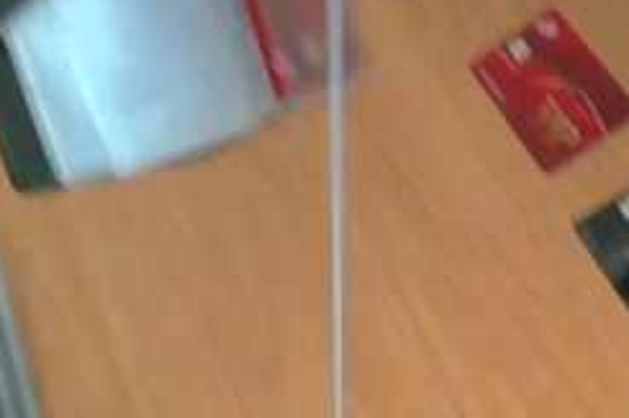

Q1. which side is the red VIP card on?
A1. right

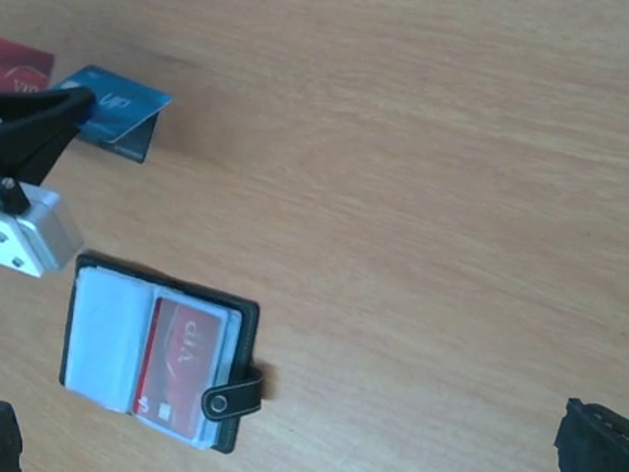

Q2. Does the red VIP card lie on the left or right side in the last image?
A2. left

